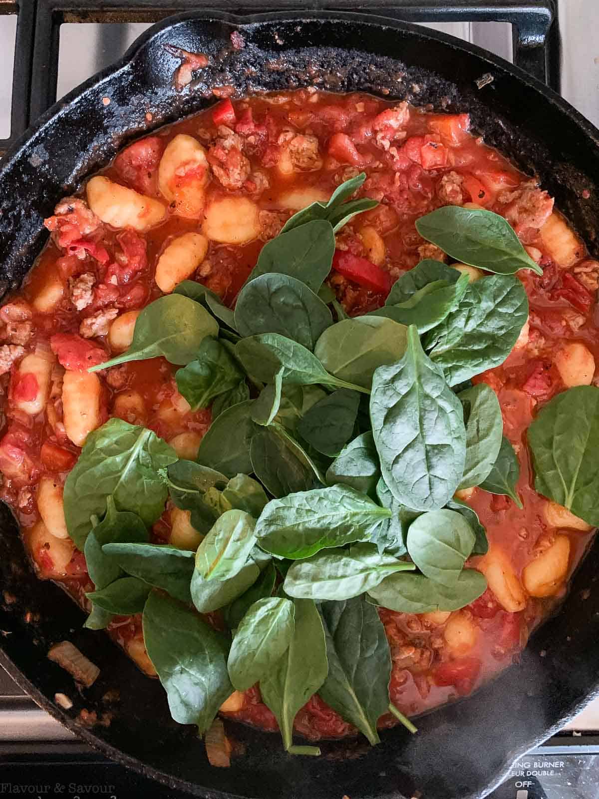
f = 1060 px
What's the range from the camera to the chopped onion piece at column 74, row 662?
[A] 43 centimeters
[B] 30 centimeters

A

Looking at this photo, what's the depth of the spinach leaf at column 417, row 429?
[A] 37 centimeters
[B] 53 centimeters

A

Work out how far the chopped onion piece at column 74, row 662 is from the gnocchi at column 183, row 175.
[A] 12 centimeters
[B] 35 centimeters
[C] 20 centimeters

C

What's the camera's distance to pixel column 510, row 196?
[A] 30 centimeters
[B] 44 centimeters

B

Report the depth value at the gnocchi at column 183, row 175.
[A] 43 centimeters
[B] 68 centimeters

A

